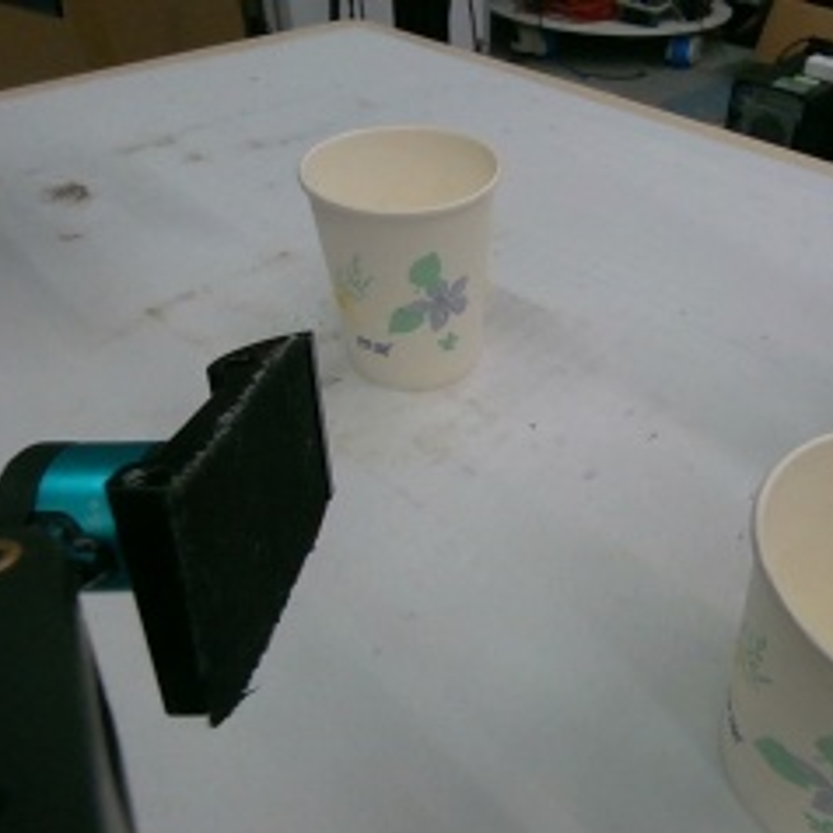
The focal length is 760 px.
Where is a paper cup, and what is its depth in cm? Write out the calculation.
Location: (397, 183)
Edge pixels: (400, 127), (400, 386)
Size in pixels = 386 − 127 = 259 px
Real size ≈ 9.9 cm
Distance from the camera = focal length × real size ÷ size in pixels = 760 × 9.9 ÷ 259 = 29.1 cm
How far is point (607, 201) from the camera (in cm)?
43.4
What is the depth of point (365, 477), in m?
0.261
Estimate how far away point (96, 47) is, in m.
1.680
